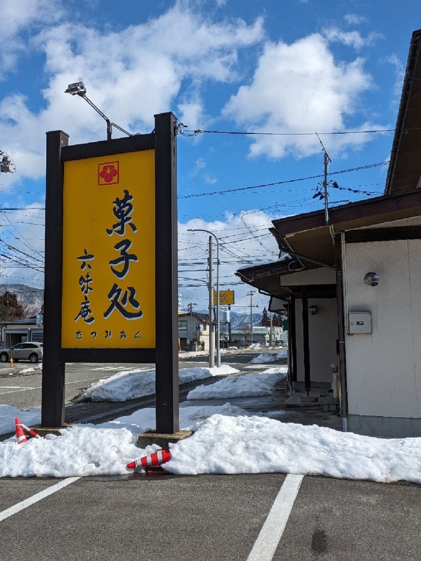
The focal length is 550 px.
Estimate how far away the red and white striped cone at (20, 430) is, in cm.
733.2
